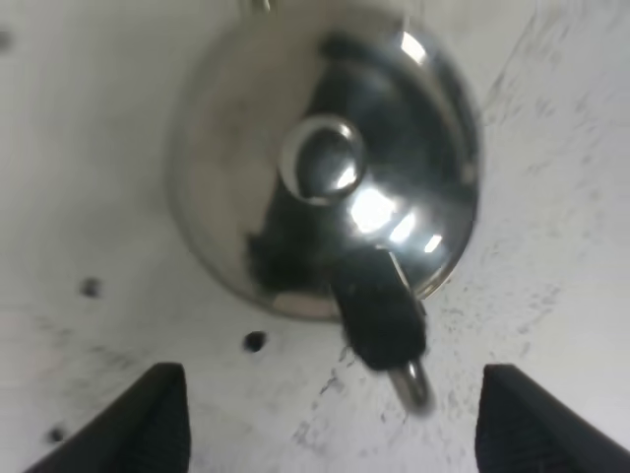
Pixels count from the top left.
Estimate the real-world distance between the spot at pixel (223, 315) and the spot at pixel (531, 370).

11.6 cm

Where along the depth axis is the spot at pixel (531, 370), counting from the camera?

22.2 cm

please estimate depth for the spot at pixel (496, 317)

22.4 cm

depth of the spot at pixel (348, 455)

22.6 cm

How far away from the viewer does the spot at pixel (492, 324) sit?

22.4 cm

